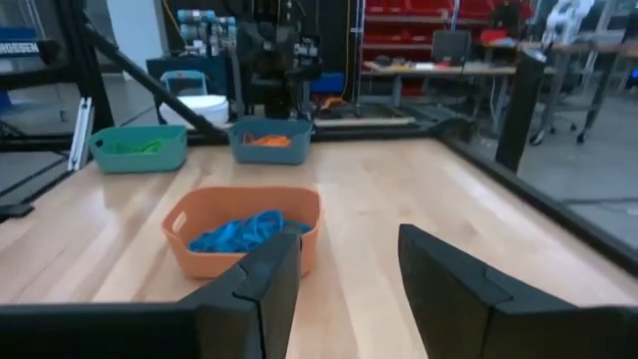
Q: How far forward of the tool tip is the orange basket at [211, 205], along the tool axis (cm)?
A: 25.3
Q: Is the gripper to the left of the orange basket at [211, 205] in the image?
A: No.
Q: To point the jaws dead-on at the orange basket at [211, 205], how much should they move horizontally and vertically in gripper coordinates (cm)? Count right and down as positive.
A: [-13.9, 10.7]
